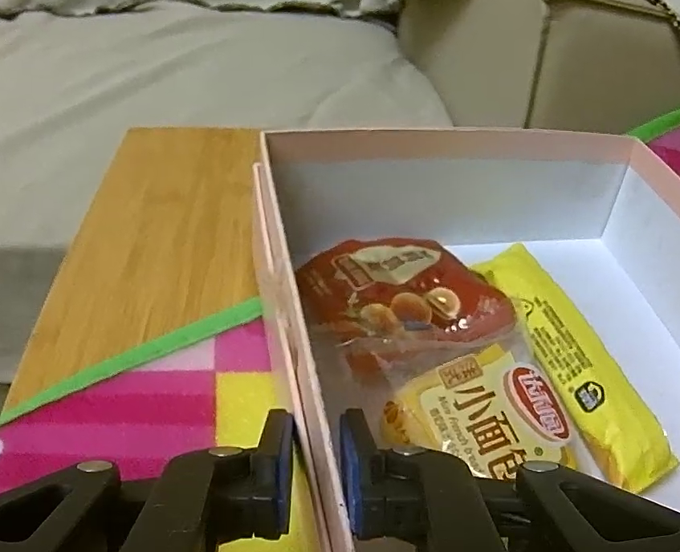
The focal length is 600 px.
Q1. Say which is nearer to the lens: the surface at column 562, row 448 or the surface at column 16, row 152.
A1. It looks like the surface at column 562, row 448 is nearer.

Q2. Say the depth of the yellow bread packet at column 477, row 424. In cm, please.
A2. Around 17.4 cm.

